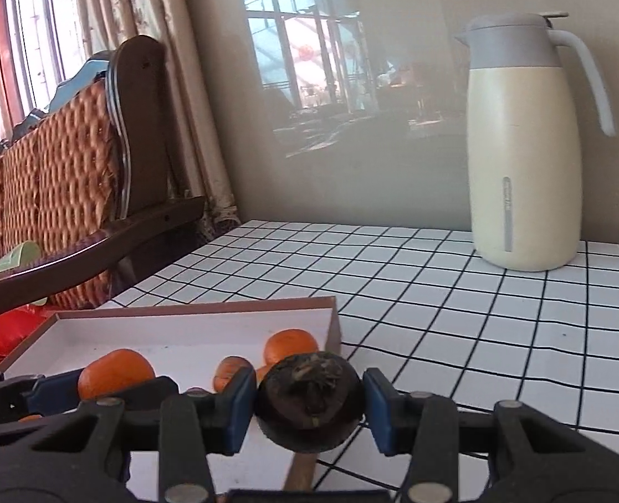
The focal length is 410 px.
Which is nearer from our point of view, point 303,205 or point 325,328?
point 325,328

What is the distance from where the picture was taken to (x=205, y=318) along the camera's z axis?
379 mm

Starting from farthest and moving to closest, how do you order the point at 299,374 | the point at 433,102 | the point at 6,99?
the point at 6,99
the point at 433,102
the point at 299,374

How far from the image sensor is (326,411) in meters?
0.119

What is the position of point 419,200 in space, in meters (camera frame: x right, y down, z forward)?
(0.164, -0.077, 0.606)

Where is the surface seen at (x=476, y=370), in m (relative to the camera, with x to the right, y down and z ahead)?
(0.129, 0.090, 0.291)

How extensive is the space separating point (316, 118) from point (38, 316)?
2.328 feet

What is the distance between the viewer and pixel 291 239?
0.645 metres

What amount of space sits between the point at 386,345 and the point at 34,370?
375mm

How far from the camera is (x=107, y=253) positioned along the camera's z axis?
1.990ft

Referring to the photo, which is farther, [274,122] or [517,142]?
[274,122]

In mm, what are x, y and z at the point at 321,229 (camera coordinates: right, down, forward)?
(19, -35, 657)

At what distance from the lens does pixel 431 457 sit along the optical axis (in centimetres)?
6.6

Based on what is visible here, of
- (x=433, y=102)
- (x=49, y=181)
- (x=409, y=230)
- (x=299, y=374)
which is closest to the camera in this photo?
(x=299, y=374)

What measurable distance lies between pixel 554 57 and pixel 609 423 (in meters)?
0.341

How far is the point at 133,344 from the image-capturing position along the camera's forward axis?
1.346ft

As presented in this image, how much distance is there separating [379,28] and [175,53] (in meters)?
0.398

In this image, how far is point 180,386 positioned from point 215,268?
27.0 centimetres

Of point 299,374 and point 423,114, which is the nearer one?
point 299,374

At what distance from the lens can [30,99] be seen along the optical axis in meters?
1.641

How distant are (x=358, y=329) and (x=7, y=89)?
214.7cm

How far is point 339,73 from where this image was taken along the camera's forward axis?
60.2 cm

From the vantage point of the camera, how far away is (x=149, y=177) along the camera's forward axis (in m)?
0.727
